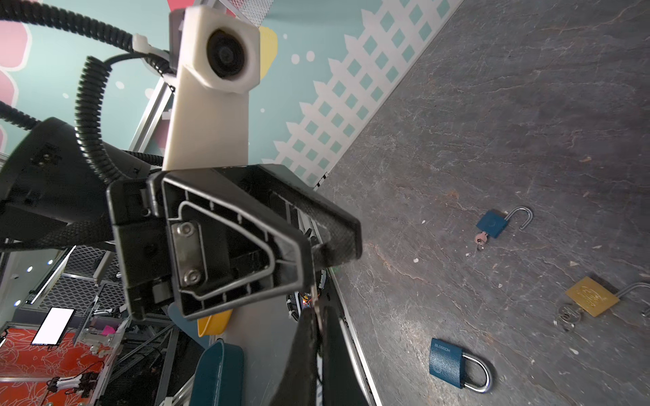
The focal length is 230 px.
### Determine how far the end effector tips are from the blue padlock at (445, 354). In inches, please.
10.3

